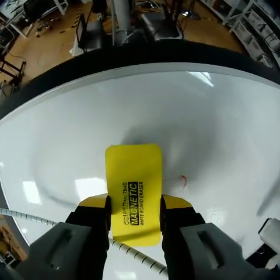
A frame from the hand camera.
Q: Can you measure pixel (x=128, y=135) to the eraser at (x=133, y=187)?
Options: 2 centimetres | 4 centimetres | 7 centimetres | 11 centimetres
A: 7 centimetres
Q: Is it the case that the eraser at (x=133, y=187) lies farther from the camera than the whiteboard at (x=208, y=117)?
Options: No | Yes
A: No
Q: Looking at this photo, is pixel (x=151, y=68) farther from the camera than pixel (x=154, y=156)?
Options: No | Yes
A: Yes
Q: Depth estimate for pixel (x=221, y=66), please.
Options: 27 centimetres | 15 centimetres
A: 15 centimetres
